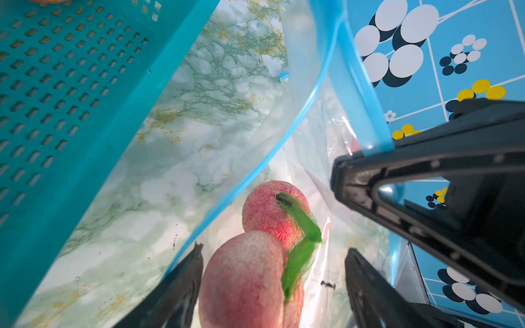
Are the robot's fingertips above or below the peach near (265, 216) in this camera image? Below.
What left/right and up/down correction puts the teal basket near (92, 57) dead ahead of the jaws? Left 18.9 cm and up 8.6 cm.
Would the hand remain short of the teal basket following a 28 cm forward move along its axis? No.
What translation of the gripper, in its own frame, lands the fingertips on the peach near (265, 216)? Left 0.5 cm, down 2.5 cm and forward 5.3 cm.
